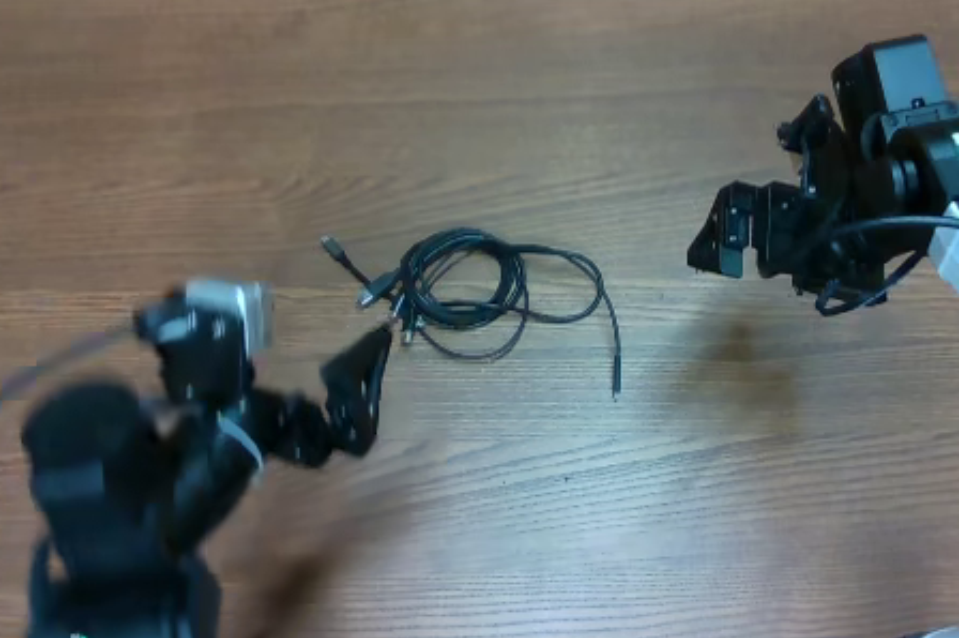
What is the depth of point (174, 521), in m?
0.531
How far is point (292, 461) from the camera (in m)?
0.608
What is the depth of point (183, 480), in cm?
54.1
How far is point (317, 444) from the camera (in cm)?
59.7
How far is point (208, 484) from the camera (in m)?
0.549
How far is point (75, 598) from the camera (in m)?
0.514
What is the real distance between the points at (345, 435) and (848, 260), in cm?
34.9
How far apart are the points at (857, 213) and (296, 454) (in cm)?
38.5
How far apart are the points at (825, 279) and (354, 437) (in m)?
0.341
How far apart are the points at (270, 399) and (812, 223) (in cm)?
37.3
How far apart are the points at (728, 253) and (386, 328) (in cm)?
24.5
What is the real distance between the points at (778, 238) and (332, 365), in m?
0.314
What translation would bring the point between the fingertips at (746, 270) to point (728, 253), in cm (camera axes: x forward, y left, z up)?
-9.3, 3.1, 0.9
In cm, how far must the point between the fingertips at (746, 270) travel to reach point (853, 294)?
9.9
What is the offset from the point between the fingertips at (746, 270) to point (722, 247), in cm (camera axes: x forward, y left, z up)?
-9.4, 3.5, 1.3
